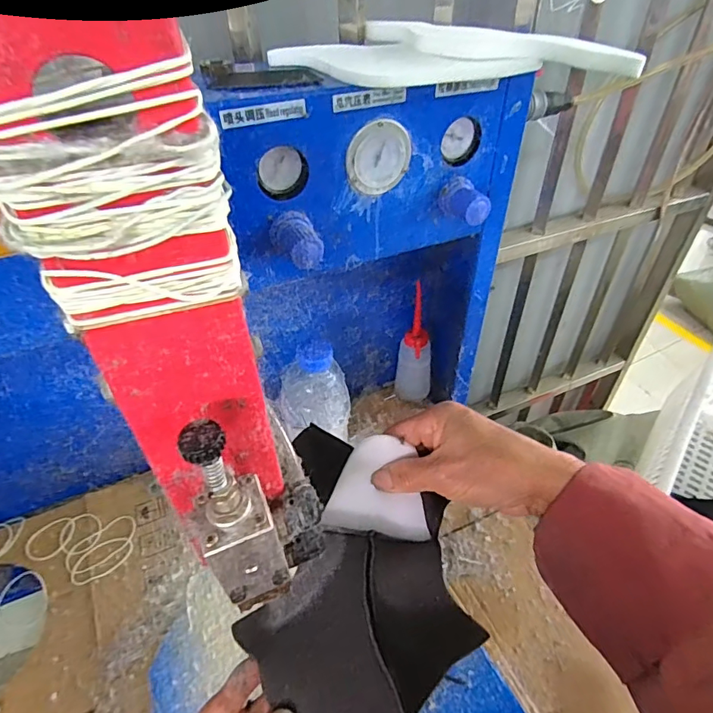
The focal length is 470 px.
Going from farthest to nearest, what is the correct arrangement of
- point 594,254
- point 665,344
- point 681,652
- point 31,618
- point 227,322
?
point 665,344
point 594,254
point 31,618
point 681,652
point 227,322

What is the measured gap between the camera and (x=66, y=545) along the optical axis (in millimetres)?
553

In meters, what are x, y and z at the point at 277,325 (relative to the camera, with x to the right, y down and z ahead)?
(-0.098, -0.039, 0.585)

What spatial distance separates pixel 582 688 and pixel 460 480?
0.974 ft

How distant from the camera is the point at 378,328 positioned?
66.4 centimetres

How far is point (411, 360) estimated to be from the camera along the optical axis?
67.0 centimetres

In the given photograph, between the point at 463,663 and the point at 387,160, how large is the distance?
46.6 centimetres

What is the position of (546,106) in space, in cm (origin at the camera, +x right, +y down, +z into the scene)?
(19.4, -25.6, 48.5)

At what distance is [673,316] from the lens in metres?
1.806

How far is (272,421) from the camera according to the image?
0.935 feet

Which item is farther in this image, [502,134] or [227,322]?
[502,134]

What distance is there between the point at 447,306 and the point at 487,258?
15.0 cm

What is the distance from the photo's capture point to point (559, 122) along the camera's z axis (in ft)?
2.020

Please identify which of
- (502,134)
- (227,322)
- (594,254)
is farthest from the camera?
(594,254)

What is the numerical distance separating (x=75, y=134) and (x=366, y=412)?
581 millimetres

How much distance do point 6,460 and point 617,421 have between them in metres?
0.875

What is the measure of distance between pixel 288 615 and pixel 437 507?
12.6 centimetres

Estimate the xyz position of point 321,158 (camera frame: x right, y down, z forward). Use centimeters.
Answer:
(-2.7, -15.3, 36.6)

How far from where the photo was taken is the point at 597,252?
2.817 feet

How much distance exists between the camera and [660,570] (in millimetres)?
264

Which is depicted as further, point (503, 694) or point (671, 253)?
point (671, 253)

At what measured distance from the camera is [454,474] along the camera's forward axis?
314 mm

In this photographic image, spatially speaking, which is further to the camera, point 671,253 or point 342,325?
point 671,253
